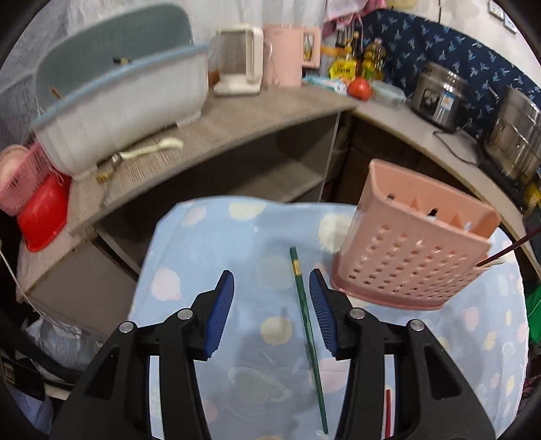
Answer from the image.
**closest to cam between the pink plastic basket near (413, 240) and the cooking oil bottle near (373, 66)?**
The pink plastic basket is the nearer one.

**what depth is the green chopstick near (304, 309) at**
The green chopstick near (304, 309) sits about 215 millimetres away.

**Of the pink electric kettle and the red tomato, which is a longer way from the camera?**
The red tomato sits farther back.

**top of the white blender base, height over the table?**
It reaches 55 millimetres.

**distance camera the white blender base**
The white blender base sits about 515 millimetres away.

